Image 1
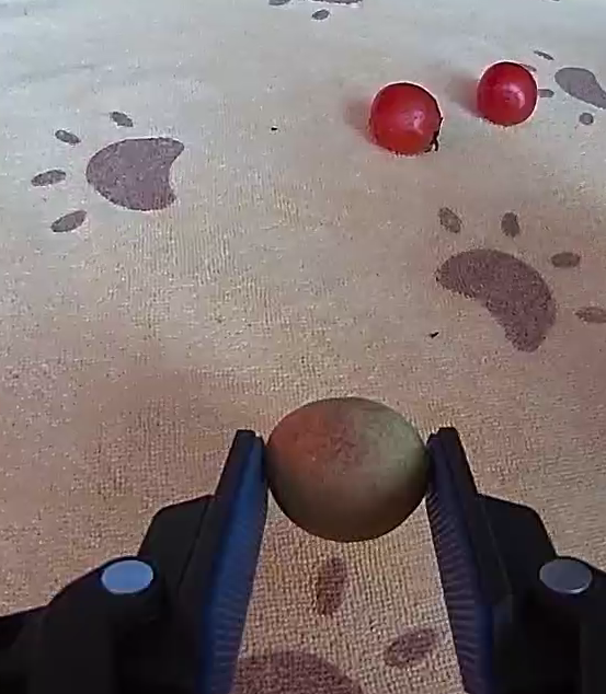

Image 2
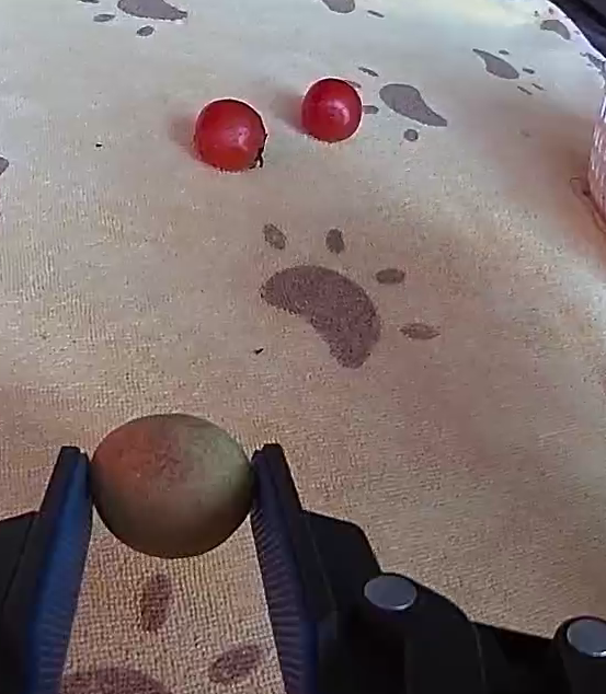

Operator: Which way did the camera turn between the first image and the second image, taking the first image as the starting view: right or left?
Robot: right
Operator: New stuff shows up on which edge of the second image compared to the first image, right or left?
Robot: right
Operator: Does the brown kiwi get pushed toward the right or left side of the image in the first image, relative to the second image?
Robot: right
